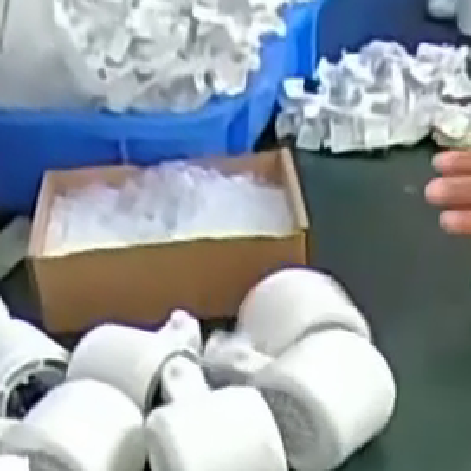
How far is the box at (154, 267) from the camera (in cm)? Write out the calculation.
Opposite edges: (27, 256), (308, 230)
True span ~ 17.4 cm
Apparent span = sqrt((308 - 27)**2 + (256 - 230)**2) = 282 px
Focal length ~ 1250 px
Distance = focal length * true span / apparent span = 1250 * 17.4 / 282 = 77.1 cm
